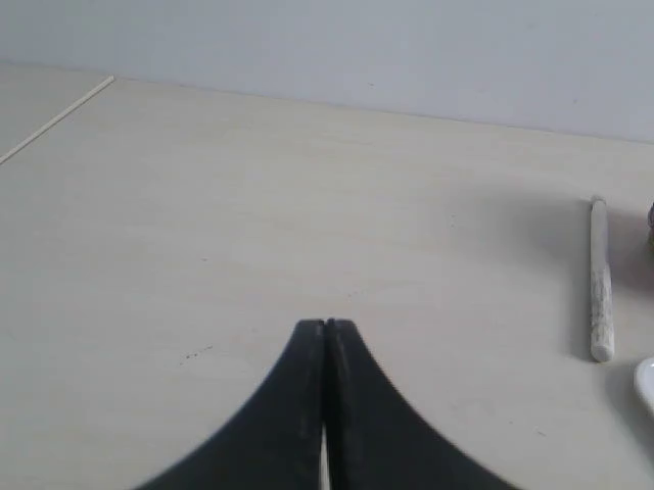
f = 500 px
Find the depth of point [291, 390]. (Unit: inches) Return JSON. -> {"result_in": 3.3}
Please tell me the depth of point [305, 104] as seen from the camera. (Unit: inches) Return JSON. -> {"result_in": 26.2}
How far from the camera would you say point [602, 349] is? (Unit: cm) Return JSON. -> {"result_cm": 35.3}
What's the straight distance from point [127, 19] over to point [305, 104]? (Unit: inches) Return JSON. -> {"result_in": 9.8}
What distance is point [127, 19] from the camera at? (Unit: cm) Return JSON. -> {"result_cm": 64.7}
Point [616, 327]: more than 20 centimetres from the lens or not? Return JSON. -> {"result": true}
